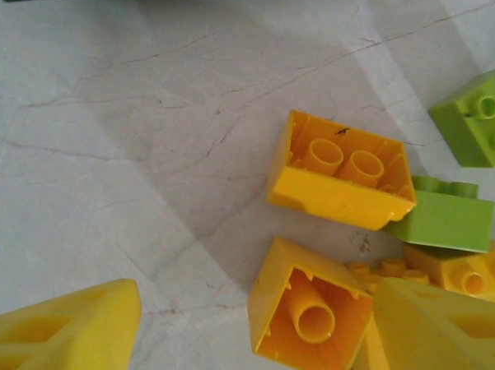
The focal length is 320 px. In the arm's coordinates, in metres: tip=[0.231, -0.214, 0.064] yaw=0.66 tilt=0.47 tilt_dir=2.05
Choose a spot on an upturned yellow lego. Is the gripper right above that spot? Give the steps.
Upturned yellow lego: at (308, 312)
Where the gripper would land: (245, 255)
Gap right in the image ≈ 0.019 m
Gap up in the image ≈ -0.012 m
Image right, in the arm's axes = (cos(yaw), sin(yaw)) = (cos(0.66), sin(0.66)) = (0.790, 0.613)
Image up, in the arm's axes = (-sin(yaw), cos(yaw)) = (-0.613, 0.790)
Move = gap right × image right + gap up × image up = 0.019 × (0.790, 0.613) + (-0.012) × (-0.613, 0.790) = (0.022, 0.002) m
New position = tip + move = (0.231, -0.214) + (0.022, 0.002) = (0.253, -0.212) m
Distance to move = √(0.022² + 0.002²) = 0.022 m
Lined up (within 0.02 m)? 0.022 ≥ 0.02, so no
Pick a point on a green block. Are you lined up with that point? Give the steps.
Green block: at (444, 214)
Where the gripper would land: (245, 255)
Gap right in the image ≈ 0.069 m
Gap up in the image ≈ 0.020 m
Image right, in the arm's axes = (cos(yaw), sin(yaw)) = (cos(0.66), sin(0.66)) = (0.790, 0.613)
Image up, in the arm's axes = (-sin(yaw), cos(yaw)) = (-0.613, 0.790)
Move = gap right × image right + gap up × image up = 0.069 × (0.790, 0.613) + 0.020 × (-0.613, 0.790) = (0.042, 0.058) m
New position = tip + move = (0.231, -0.214) + (0.042, 0.058) = (0.273, -0.156) m
Distance to move = √(0.042² + 0.058²) = 0.072 m
Lined up (within 0.02 m)? 0.072 ≥ 0.02, so no
